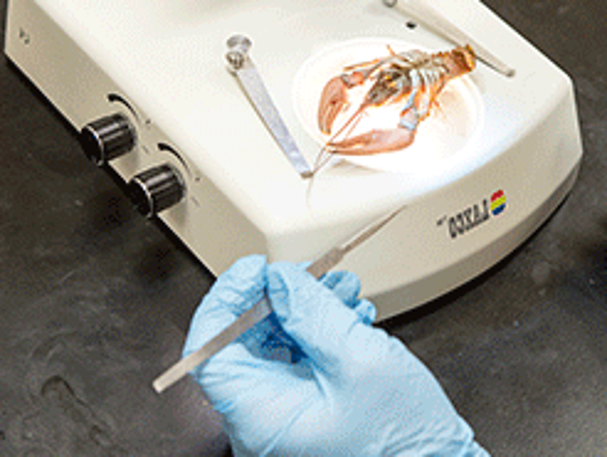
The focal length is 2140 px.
Tell me the width of the crustacean specimen in the real world. [inches] I'd put it at 1.8 inches.
Determine the physical width of the white probe tool. [inches] 0.3 inches
So how long's the white probe tool, in inches? 5.4 inches or so.
